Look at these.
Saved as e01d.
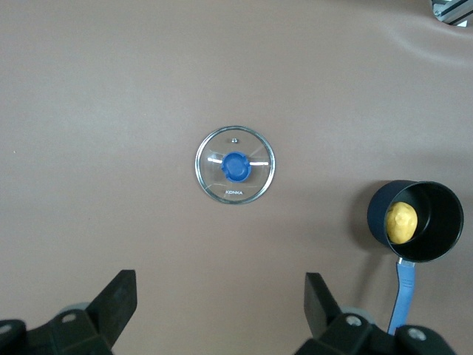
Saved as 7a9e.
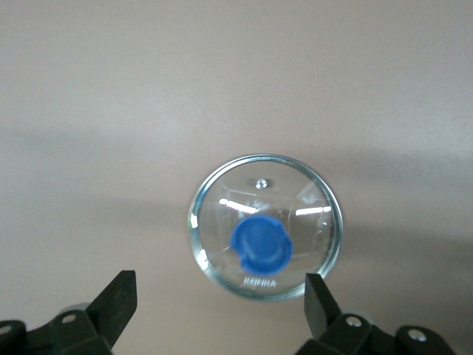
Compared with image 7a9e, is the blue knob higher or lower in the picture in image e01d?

higher

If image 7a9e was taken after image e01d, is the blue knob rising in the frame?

no

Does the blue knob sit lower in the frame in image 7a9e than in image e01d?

yes

